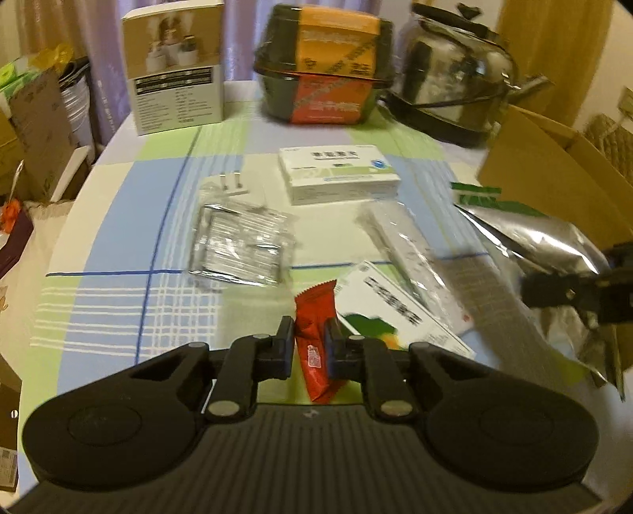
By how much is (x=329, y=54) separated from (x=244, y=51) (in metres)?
1.121

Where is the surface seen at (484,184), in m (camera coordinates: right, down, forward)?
(0.246, -0.096, 0.361)

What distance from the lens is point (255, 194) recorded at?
25.7 cm

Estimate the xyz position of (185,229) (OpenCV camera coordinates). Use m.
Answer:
(-0.117, -0.022, 0.259)

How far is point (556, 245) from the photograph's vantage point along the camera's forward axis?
130 millimetres

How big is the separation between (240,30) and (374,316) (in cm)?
138.4

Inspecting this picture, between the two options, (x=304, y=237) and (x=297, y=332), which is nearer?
(x=297, y=332)

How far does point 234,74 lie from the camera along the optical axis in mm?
1188

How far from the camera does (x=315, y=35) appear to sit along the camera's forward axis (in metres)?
0.290

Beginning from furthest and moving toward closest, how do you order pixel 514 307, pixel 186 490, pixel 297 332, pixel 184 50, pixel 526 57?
pixel 526 57 → pixel 184 50 → pixel 514 307 → pixel 297 332 → pixel 186 490

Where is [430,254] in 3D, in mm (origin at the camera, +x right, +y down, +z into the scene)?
(107, 1, 252)

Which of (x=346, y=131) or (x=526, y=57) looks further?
(x=526, y=57)

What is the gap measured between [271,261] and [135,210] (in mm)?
166

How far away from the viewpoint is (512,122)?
28.3 centimetres

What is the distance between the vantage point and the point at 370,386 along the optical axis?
0.233ft

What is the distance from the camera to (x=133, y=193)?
0.922ft

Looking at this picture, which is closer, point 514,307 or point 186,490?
point 186,490

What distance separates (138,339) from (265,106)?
393 millimetres

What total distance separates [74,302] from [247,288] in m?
0.160

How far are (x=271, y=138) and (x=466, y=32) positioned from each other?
32.9 cm

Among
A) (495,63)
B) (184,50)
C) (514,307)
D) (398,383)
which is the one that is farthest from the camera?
(495,63)

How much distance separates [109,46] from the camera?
857 millimetres

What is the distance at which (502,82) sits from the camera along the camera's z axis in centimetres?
34.9
